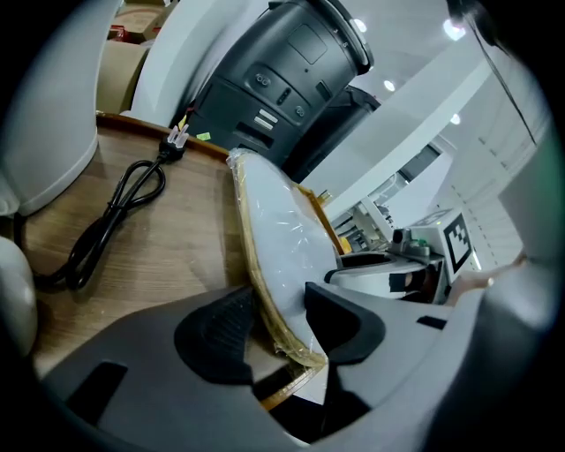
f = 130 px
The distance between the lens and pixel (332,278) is 109 mm.
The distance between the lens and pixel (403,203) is 3834 mm.
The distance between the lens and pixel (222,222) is 136 mm.
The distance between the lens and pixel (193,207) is 123 mm.
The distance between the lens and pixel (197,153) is 158 mm.
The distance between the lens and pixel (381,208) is 3075 mm.
